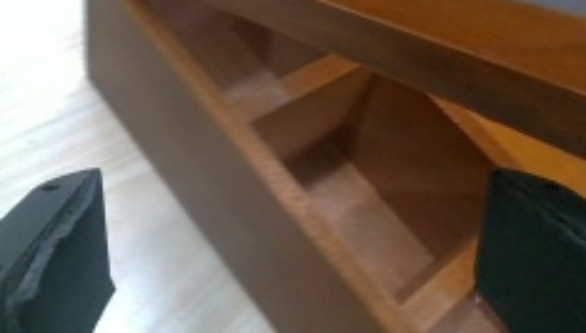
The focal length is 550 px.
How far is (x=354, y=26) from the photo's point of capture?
3.65 inches

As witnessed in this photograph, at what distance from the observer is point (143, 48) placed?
155mm

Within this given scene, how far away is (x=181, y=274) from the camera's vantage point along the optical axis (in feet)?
0.544

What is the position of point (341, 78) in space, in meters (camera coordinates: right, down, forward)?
(0.015, -0.029, 0.180)

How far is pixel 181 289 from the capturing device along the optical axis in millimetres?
163

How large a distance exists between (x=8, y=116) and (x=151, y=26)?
2.49 inches

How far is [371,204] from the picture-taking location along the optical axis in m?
0.200

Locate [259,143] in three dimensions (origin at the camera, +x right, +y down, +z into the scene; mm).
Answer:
(-9, -6, 142)

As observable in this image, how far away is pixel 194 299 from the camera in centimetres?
16.3

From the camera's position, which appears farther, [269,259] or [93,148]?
[93,148]

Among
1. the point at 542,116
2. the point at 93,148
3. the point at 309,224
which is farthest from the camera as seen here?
the point at 93,148

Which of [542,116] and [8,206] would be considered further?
[8,206]

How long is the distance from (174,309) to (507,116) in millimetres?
114

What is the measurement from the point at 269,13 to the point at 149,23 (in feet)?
0.194

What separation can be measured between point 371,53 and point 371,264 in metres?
0.109

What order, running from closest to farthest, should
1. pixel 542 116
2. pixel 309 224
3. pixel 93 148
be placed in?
pixel 542 116, pixel 309 224, pixel 93 148

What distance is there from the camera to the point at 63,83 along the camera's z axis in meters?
0.187

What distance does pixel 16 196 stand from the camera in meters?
0.161

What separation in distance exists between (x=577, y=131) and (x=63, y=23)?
0.185 metres

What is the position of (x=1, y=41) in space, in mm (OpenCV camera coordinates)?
(-106, -46, 188)

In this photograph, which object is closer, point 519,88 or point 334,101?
point 519,88

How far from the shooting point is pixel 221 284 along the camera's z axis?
0.168 m

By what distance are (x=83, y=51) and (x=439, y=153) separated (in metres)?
0.132
